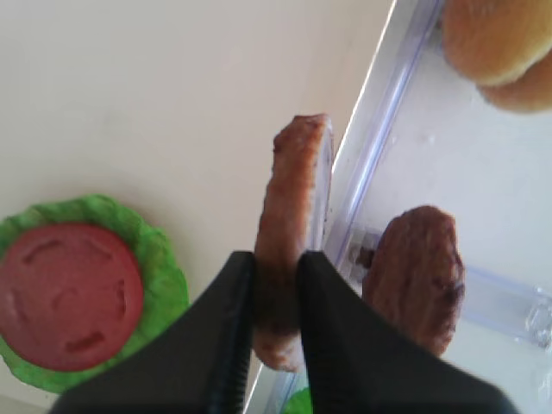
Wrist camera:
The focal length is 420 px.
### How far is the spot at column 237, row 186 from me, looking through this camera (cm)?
26.0cm

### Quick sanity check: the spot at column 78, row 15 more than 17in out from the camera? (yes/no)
no

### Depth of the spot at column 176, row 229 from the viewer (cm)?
26.3cm

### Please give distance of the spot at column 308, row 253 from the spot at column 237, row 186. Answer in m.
0.150m

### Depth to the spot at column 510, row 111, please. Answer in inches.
8.5in

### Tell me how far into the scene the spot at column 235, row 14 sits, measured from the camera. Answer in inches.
9.6in

